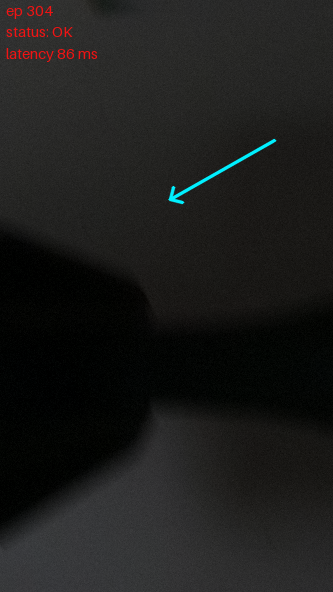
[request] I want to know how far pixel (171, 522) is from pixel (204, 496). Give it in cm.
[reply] About 1.3 cm.
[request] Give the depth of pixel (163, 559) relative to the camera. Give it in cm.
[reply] About 16.7 cm.
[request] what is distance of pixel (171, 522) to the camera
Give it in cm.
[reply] About 16.7 cm.
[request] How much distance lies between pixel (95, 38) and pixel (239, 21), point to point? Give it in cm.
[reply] About 4.3 cm.
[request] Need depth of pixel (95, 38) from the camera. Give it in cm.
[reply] About 18.3 cm.
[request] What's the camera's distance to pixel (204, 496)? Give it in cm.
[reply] About 16.4 cm.
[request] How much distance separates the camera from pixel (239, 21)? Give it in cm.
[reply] About 17.1 cm.
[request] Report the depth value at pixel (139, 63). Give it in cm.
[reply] About 17.9 cm.
